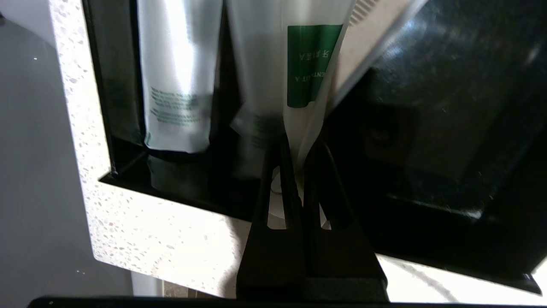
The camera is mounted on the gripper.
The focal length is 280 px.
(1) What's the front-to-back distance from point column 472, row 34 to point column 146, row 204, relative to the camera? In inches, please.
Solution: 3.7
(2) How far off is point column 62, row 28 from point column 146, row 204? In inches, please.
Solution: 4.9
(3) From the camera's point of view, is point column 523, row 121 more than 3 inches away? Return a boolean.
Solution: true
